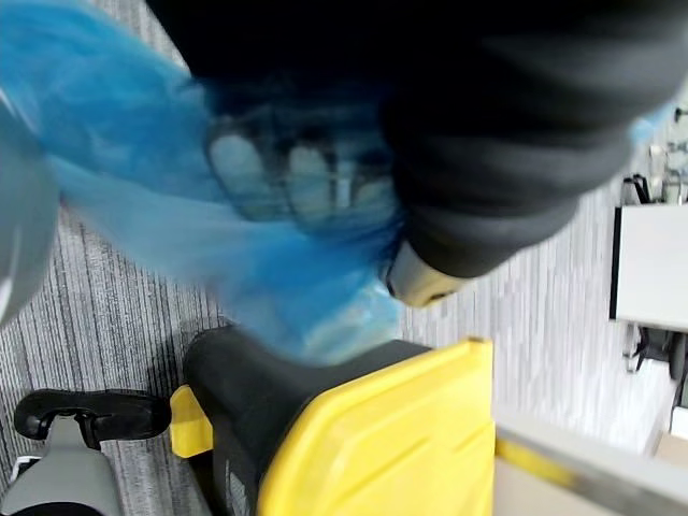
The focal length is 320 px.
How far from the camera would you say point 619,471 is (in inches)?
14.29

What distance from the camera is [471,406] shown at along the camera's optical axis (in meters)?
0.34

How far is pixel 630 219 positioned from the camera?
199.3 centimetres

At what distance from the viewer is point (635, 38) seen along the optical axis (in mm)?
37

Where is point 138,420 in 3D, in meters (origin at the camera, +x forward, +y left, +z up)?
(0.497, 0.333, -0.235)

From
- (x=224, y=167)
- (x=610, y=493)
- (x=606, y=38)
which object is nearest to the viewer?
(x=606, y=38)

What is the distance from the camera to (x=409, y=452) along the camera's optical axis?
27.5cm

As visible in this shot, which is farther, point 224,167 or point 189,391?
point 189,391

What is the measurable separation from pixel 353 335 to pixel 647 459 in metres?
0.48

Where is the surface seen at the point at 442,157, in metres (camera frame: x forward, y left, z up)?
(0.057, -0.015, 0.019)

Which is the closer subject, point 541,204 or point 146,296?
point 541,204

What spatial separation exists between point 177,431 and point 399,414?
43.5cm

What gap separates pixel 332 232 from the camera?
0.11 meters

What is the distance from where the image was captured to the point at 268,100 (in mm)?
93

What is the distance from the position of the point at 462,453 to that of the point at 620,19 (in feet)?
1.23

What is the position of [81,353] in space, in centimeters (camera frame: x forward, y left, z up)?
(47.8, 40.5, -12.7)

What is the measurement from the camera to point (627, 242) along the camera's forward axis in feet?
6.61

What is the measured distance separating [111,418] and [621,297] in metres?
2.59

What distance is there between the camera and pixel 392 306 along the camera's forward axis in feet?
0.40

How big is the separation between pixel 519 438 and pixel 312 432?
0.33m

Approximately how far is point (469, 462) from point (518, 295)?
1.13 metres

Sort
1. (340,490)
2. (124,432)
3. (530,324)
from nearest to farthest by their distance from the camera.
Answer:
1. (340,490)
2. (124,432)
3. (530,324)

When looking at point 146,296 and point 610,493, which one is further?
point 146,296
